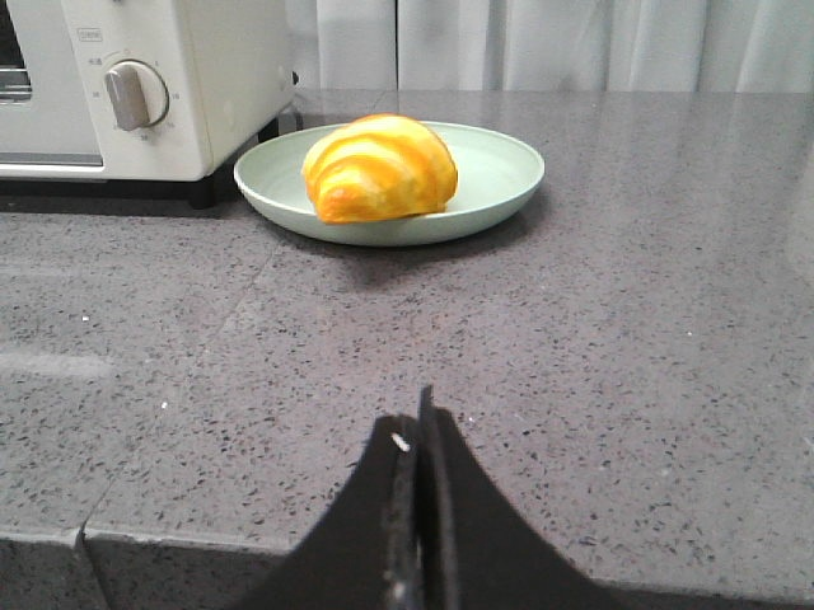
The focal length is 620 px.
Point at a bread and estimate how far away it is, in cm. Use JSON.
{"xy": [379, 169], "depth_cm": 29.7}
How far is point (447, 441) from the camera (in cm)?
9.9
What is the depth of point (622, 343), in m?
0.269
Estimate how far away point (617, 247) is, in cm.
35.2
